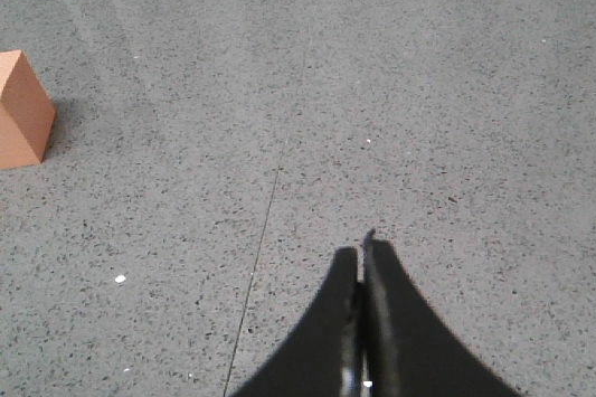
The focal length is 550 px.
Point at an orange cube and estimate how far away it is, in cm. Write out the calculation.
Pixel: (19, 109)
Endpoints: (27, 62), (27, 164)
Size in pixels = 164 - 62 = 102 px
Actual size ≈ 7.7 cm
Distance from the camera = focal length * actual size / size in pixels = 550 * 7.7 / 102 = 41.5 cm
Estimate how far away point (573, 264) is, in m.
0.33
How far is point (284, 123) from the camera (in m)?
0.43
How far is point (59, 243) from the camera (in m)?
0.35
